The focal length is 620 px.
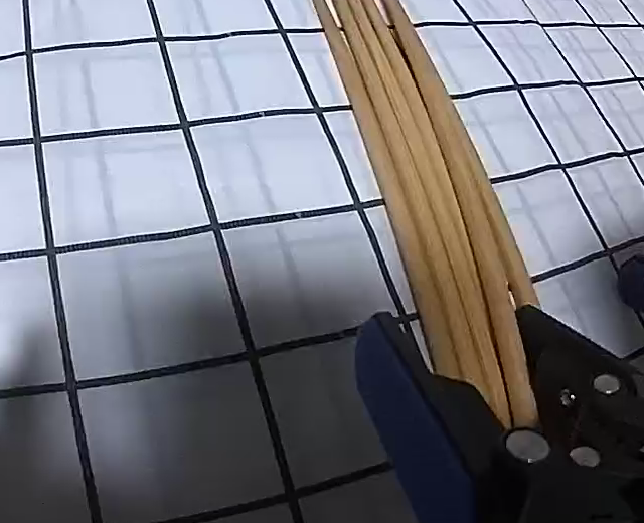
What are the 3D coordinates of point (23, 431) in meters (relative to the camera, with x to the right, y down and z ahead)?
(-0.069, 0.044, 0.134)

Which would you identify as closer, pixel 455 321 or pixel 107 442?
pixel 107 442

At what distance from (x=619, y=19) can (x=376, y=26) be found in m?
0.177

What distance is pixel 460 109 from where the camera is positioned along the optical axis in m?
0.231

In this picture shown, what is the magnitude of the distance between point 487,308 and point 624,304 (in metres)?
0.065

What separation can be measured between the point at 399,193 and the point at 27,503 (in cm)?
14.3

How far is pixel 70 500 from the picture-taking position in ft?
0.428

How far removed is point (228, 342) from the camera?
0.531 feet

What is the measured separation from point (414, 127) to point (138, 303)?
0.114 metres

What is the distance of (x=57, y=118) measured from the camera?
17.6cm

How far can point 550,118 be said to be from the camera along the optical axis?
0.803ft

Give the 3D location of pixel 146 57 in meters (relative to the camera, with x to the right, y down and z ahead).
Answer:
(-0.059, -0.070, 0.198)

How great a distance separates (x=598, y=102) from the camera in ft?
0.864

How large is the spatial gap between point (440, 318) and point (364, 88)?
0.293 ft

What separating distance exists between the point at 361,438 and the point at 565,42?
0.220m

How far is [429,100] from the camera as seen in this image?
0.734ft

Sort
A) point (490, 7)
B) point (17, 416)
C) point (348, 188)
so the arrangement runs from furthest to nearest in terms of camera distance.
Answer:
1. point (490, 7)
2. point (348, 188)
3. point (17, 416)

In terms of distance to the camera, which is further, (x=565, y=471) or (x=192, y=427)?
(x=192, y=427)

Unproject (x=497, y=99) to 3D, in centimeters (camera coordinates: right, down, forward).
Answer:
(7.4, -6.3, 24.0)

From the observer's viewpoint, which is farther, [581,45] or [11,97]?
[581,45]

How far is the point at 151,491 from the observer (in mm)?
138

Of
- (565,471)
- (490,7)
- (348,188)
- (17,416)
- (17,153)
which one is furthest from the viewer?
(490,7)

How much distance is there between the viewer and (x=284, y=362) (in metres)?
0.164
